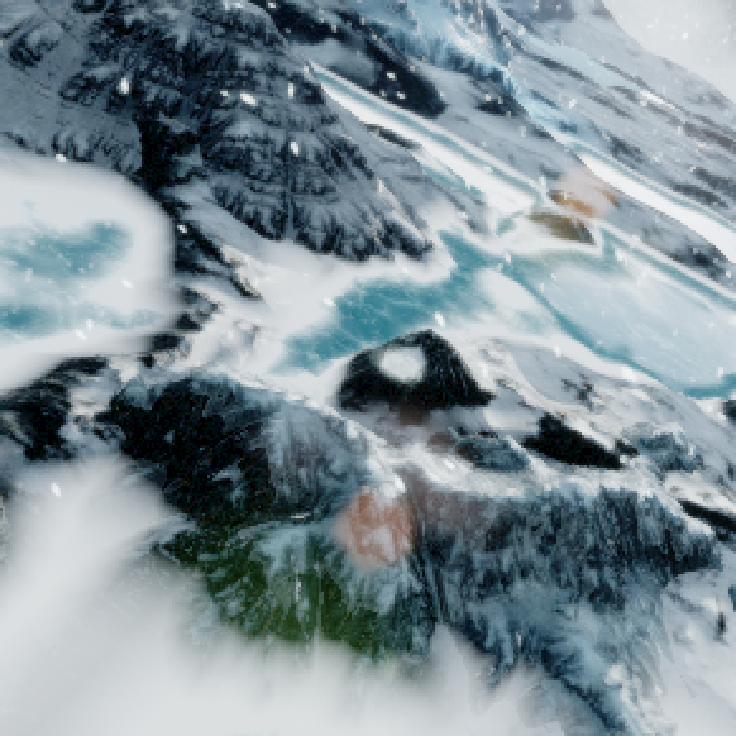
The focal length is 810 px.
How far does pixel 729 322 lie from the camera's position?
1321cm

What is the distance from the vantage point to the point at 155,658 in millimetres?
3807

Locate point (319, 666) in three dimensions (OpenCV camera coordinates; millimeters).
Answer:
(-192, 1413, 3996)

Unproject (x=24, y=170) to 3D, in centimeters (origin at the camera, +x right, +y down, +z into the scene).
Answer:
(-264, -158, 687)

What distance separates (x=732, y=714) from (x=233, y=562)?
3.13m

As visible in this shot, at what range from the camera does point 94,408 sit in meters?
4.60

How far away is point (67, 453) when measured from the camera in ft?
14.3

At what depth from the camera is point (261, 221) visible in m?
7.60

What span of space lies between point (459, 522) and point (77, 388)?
223 cm

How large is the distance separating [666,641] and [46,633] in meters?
3.53

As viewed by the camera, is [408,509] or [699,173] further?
[699,173]

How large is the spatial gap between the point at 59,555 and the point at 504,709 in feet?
7.57

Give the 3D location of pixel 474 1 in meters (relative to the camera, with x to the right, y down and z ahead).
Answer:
(3.26, -10.92, 23.42)

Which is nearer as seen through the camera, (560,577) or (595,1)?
(560,577)

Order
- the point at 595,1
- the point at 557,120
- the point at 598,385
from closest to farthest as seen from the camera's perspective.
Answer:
the point at 598,385
the point at 557,120
the point at 595,1

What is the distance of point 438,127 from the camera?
14.8m

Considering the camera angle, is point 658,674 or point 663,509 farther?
point 663,509

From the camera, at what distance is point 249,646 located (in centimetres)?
388

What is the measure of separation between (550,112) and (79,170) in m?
17.4

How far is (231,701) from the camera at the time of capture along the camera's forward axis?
3819 millimetres

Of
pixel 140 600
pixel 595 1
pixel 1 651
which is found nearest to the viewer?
pixel 1 651

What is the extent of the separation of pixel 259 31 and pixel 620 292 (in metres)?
6.43

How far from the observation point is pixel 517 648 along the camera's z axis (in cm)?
440
